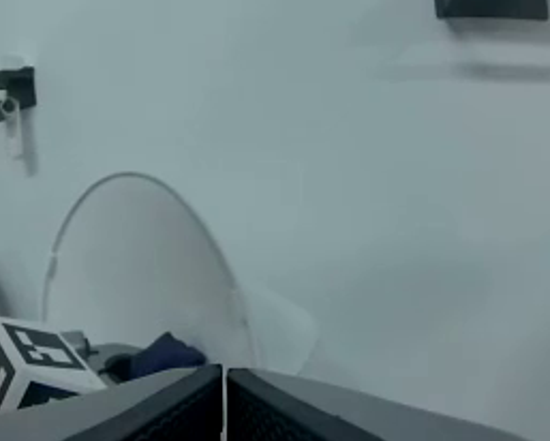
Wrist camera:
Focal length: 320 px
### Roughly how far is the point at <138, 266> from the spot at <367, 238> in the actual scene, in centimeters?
That's roughly 36.7 centimetres.

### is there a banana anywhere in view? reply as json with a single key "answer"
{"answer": "no"}

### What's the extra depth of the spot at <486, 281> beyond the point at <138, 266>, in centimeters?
By about 14.4 centimetres.

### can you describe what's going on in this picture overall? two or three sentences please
it's a dim, slightly blurry view dominated by a plain pale surface, with dark gripper fingers poking in at the bottom. on the left there's a see-through rounded shape with a thin rim, near a dark blue bundle and a white block with black square markers. a couple of dark objects are cut off at the top right and left edges.

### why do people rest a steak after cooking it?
so it keeps its juices when cut

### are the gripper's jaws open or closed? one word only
closed

